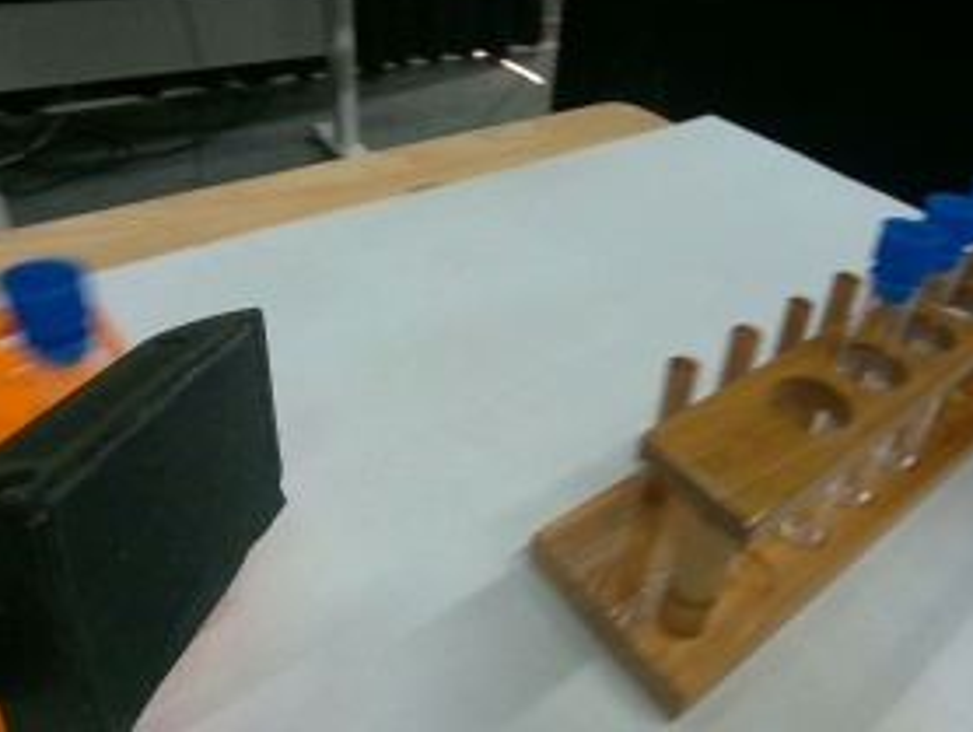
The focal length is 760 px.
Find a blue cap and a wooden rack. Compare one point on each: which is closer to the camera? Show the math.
Blue cap: at (43, 281), depth ≈ 15.4 cm
Wooden rack: at (670, 583), depth ≈ 21.3 cm
Depths: 15.4 < 21.3
Answer: blue cap
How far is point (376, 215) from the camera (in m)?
0.425
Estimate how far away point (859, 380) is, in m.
0.216
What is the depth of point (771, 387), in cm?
20.5
